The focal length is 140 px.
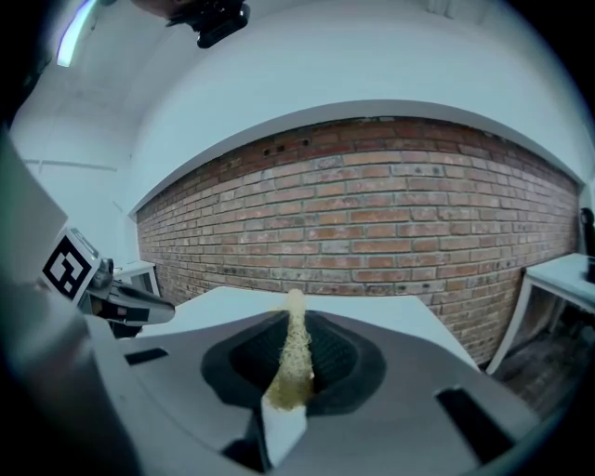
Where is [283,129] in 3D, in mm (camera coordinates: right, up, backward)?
(-67, 469, -508)

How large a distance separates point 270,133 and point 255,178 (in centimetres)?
22.0

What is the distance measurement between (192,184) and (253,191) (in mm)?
537

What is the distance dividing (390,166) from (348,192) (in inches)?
7.97

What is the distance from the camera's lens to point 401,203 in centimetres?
45.2

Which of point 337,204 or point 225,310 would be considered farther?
point 337,204

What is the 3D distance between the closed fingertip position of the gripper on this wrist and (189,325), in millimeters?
401

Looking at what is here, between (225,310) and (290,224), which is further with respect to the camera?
(290,224)

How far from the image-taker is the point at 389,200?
46.6 centimetres

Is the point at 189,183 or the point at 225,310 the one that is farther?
the point at 189,183

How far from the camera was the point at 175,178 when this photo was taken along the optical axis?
0.744m

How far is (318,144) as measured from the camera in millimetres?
527

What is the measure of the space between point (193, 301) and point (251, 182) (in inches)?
22.65

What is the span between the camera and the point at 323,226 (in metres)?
0.552

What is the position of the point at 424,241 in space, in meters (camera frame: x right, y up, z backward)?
(0.481, -0.006, -0.433)

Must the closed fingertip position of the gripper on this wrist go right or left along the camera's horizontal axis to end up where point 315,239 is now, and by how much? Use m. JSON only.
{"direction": "right", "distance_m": 0.075}

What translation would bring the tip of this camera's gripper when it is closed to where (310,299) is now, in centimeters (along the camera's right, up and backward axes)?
(4.6, -15.4, -35.3)

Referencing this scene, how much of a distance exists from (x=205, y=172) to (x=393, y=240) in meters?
1.063

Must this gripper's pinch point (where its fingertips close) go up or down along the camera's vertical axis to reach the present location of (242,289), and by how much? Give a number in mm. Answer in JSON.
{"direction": "down", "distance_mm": 163}

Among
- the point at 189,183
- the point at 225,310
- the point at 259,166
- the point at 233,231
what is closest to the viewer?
the point at 225,310

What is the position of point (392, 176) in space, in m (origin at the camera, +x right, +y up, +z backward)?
(0.359, 0.243, -0.452)

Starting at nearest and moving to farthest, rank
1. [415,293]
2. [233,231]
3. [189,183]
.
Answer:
[415,293], [233,231], [189,183]

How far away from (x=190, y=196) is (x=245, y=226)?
0.552 m

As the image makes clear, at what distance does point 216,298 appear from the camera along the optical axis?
0.473 metres

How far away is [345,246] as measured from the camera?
1.742ft

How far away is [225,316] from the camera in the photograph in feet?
1.194

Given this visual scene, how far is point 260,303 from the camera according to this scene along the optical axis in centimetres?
45.0
